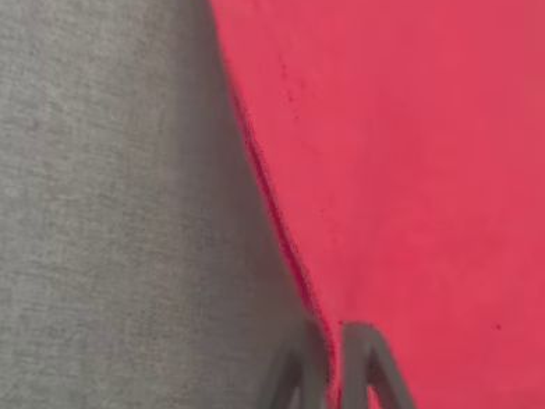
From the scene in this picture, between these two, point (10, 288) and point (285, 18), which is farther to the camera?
point (285, 18)

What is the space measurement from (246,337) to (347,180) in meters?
0.04

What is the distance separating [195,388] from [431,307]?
0.194 ft

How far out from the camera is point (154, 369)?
0.14m

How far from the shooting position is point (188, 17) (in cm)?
17.5

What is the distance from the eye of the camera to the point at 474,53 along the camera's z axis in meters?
0.21

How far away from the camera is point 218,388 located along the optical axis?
0.15 metres

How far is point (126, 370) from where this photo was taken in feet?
0.47

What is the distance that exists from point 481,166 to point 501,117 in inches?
0.87

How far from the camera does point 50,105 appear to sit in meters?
0.15

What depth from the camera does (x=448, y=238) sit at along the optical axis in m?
0.18

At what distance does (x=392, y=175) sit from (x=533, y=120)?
0.07 m

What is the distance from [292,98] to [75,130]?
0.05 metres

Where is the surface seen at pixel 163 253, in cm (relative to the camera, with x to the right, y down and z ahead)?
(-2.3, 1.1, 15.3)

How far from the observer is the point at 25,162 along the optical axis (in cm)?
14.6

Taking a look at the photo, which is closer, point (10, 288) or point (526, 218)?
point (10, 288)

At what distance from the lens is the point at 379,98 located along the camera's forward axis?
0.18m

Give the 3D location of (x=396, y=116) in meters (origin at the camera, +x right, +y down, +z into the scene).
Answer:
(0.034, -0.023, 0.185)

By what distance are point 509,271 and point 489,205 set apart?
0.02 meters

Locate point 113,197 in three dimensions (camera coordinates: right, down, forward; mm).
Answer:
(-33, -1, 152)
